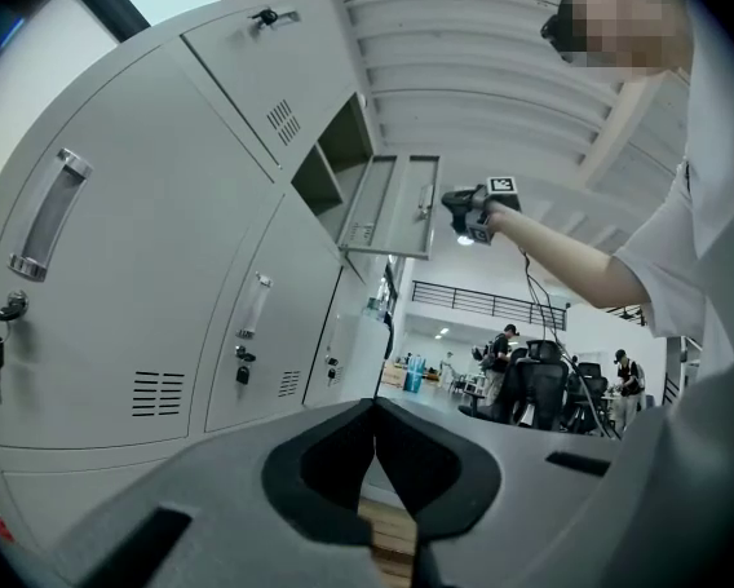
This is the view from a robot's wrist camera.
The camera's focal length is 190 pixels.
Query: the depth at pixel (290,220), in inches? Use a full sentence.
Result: Pixel (290,220) appears at a camera distance of 13.6 inches.
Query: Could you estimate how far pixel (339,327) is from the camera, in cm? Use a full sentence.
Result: The distance from the camera to pixel (339,327) is 63.3 centimeters.
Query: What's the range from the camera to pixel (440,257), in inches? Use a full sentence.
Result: Seen from the camera, pixel (440,257) lies at a depth of 268.6 inches.
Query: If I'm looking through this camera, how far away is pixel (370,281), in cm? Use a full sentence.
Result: Pixel (370,281) is at a depth of 88.0 centimeters.
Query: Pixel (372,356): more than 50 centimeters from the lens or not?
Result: yes
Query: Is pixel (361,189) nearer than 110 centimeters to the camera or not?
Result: yes
